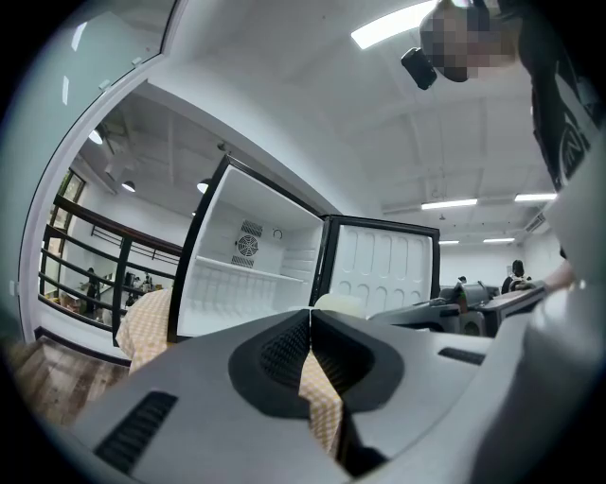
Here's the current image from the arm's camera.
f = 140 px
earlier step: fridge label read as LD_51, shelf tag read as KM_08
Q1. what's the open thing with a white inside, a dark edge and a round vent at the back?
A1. a mini fridge

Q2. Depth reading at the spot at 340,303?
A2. The spot at 340,303 appears at a camera distance of 6.0 in.

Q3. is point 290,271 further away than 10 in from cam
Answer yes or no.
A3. yes

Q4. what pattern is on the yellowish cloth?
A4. checked

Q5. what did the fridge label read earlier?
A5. the fridge label read LD_51.

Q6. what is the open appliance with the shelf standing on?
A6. a table covered with a cloth

